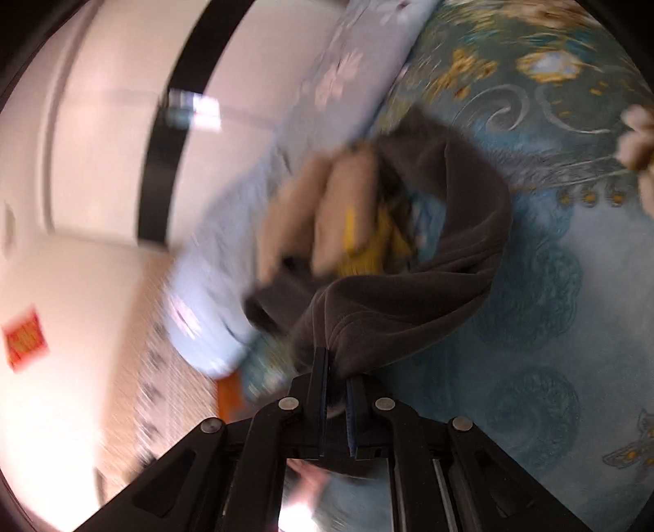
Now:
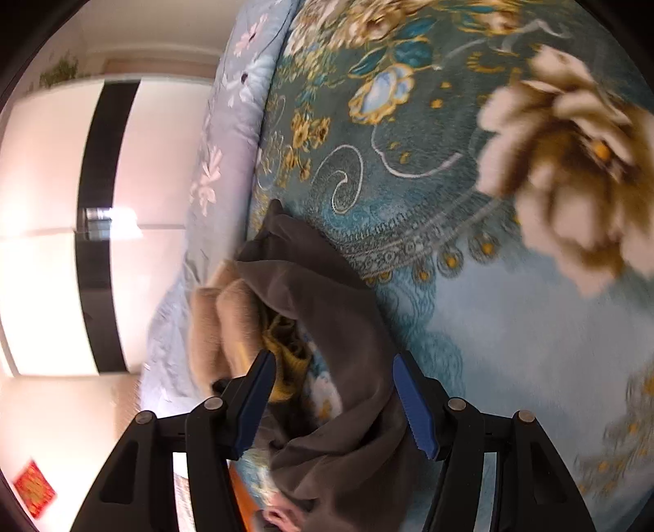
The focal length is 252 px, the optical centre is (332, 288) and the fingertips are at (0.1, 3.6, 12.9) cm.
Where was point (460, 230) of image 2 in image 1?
[600, 178]
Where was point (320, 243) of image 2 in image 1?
[468, 148]
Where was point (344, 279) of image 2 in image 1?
[492, 173]
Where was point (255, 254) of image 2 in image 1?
[394, 139]
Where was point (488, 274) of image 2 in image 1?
[615, 217]
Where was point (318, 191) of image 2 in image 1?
[473, 112]
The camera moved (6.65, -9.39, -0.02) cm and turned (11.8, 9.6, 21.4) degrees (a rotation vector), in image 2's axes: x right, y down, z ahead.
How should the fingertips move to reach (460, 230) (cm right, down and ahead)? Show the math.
Match in image 1: (600, 178)
Lens distortion: too large to triangulate
Depth by eye ≈ 15.0 cm
Right of the camera ≈ 8.5 cm
Down from the camera ≈ -3.9 cm
From the fingertips = (right, down, depth) − fingertips = (8.5, -3.9, 15.0) − (0.1, 3.6, 12.9) = (8.4, -7.5, 2.1) cm
Would the fingertips close on that exact spot? no
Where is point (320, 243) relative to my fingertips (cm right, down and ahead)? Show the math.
Match in image 1: (468, 148)
Lens distortion: too large to triangulate
Depth by eye ≈ 26.0 cm
Right of the camera = (x − centre x) × depth ÷ focal length = (320 − 332) × 26.0 ÷ 252 = -1.2 cm
Down from the camera = (y − centre y) × depth ÷ focal length = (243 − 288) × 26.0 ÷ 252 = -4.6 cm
From the fingertips = (right, down, depth) − fingertips = (-1.2, -4.6, 26.0) − (0.1, 3.6, 12.9) = (-1.3, -8.2, 13.1) cm
Would the fingertips close on that exact spot? no
